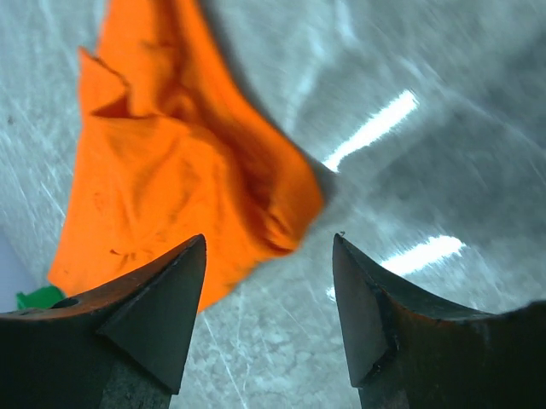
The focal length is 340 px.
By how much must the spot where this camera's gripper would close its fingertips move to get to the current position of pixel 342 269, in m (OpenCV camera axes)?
(0.028, 0.006, -0.025)

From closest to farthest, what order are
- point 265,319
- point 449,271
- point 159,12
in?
point 449,271 → point 159,12 → point 265,319

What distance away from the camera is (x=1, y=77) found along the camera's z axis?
0.421 metres

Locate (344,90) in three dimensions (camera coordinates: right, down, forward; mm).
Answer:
(29, -50, 150)

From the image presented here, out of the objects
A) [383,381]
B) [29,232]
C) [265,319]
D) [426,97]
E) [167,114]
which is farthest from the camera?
[29,232]

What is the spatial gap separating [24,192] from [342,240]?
62.5cm

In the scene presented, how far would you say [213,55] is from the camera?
17.9 cm

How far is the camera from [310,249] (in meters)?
0.198

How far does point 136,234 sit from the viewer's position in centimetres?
29.6

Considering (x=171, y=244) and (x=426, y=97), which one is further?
(x=171, y=244)

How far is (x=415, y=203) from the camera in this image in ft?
0.486

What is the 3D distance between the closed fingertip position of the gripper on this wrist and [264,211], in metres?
0.025

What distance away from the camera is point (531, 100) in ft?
0.364

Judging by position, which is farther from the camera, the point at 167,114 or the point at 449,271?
the point at 167,114

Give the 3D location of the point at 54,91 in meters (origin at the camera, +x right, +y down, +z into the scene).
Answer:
(-0.232, -0.114, 0.340)

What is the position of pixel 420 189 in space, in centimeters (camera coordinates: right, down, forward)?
(6.1, -0.6, 14.5)

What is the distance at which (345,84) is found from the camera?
0.148 metres

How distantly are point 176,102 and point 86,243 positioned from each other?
0.315m

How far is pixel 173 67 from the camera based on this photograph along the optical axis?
0.189m

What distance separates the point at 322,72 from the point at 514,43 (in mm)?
73

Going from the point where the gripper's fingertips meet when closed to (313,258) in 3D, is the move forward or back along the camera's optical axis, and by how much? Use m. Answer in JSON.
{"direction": "forward", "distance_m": 0.050}

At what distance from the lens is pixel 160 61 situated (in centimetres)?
18.3

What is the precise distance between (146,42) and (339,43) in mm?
107

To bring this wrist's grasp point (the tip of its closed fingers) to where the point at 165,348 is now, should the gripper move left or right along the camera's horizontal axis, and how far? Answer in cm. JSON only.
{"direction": "left", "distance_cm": 2.9}

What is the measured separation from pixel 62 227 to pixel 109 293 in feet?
1.623

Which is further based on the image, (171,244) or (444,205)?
(171,244)
